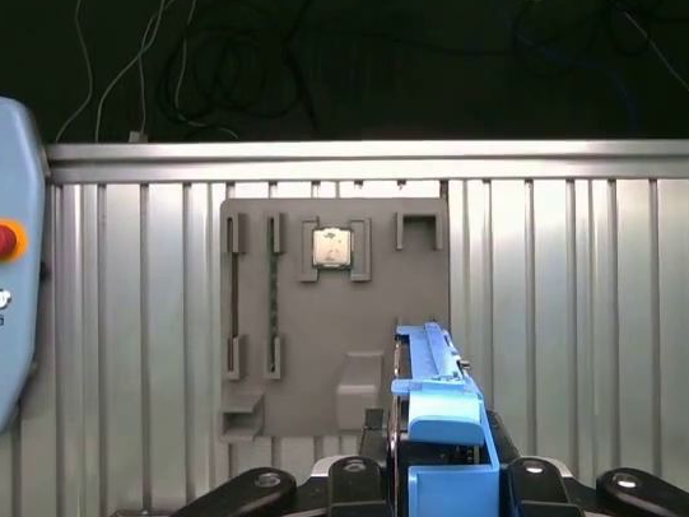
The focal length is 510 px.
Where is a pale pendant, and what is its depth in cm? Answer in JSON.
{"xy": [9, 310], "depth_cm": 42.5}
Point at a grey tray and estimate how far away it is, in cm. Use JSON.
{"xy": [391, 289], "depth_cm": 46.1}
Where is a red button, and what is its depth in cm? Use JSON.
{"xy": [5, 241], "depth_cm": 41.2}
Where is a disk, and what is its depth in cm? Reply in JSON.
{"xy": [441, 415], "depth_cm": 12.7}
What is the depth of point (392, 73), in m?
1.31
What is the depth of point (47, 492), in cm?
45.9
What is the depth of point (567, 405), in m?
0.47
